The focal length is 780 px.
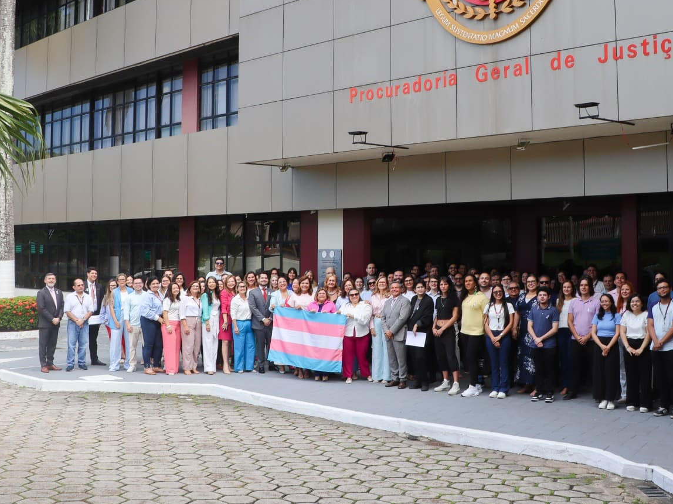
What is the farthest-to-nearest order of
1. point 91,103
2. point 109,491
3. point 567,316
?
point 91,103 → point 567,316 → point 109,491

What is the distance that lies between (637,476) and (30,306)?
18.4m

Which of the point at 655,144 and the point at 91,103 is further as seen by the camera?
the point at 91,103

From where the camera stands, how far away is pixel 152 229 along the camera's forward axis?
26.0 meters

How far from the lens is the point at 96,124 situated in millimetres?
28667

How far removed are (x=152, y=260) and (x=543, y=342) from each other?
16.8m

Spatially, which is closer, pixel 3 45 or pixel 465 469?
pixel 465 469

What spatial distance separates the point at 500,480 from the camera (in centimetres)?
797

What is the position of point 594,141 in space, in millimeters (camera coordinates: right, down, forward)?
(4703, -2008, 14100)

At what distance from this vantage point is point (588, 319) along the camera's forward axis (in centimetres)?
1172

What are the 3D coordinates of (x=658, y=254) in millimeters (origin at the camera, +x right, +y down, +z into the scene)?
(5893, 42, 14186)

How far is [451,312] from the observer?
12699 mm

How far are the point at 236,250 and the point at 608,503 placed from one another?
16731 mm

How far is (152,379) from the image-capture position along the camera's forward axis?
1412 centimetres

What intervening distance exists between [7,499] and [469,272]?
8.46 m

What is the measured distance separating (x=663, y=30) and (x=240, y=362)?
31.0ft

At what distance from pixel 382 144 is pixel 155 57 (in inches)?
447

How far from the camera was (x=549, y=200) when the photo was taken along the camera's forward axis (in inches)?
667

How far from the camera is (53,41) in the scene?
1136 inches

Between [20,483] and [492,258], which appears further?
[492,258]

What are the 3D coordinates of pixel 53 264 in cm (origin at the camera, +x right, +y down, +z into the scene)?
(-1129, 49, 3131)

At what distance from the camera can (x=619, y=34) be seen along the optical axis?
1239 cm

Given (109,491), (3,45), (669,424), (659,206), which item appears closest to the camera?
(109,491)
